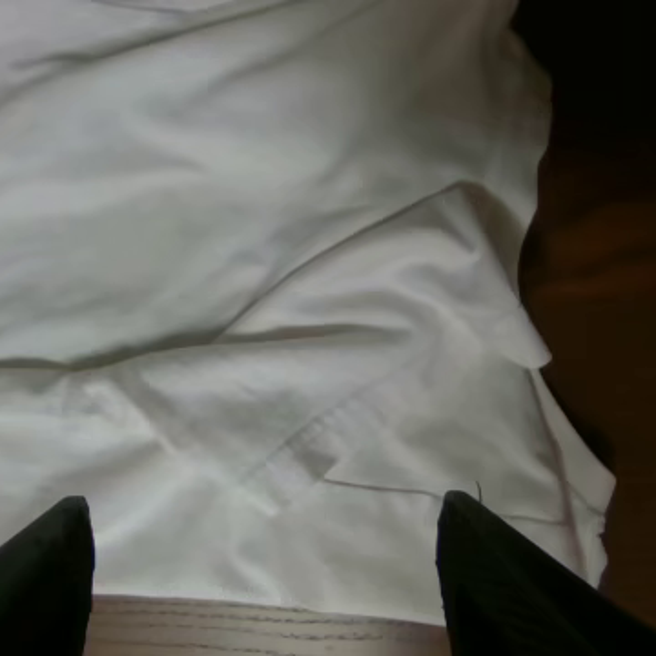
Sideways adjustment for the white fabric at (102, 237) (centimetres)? 7.1 cm to the left
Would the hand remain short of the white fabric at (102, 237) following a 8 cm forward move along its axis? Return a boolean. true
